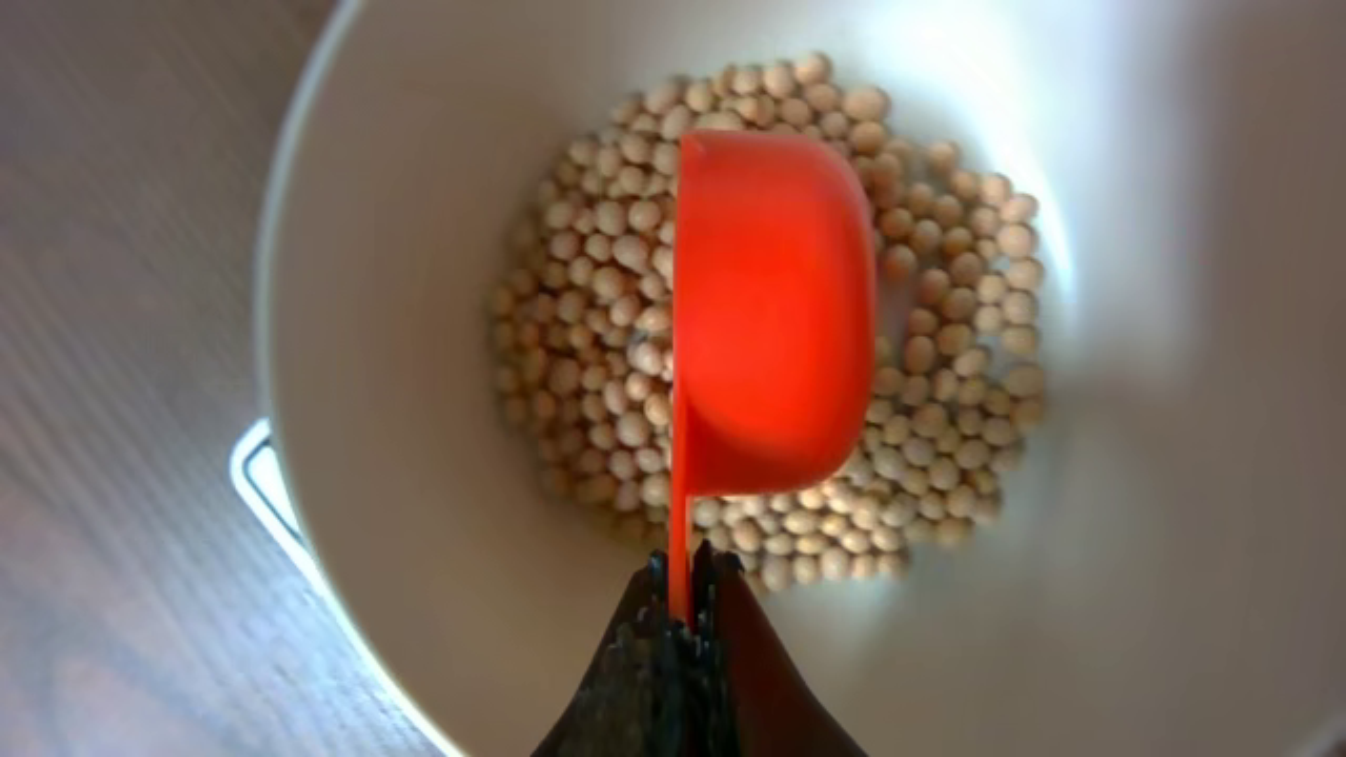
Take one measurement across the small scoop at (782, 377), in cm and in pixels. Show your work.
Real size ≈ 2.9 cm
Edges: (674, 376), (870, 379)
Size in the image = √((870 - 674)² + (379 - 376)²) = 196 px
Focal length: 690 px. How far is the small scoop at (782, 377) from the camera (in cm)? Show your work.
Distance = focal length × real size / size in the image = 690 × 2.9 / 196 = 10.2 cm
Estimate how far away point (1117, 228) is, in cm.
12.9
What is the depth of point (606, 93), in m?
0.134
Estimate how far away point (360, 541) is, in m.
0.109
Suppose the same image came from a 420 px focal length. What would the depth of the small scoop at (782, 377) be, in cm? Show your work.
Distance = focal length × real size / size in the image = 420 × 2.9 / 196 = 6.2 cm
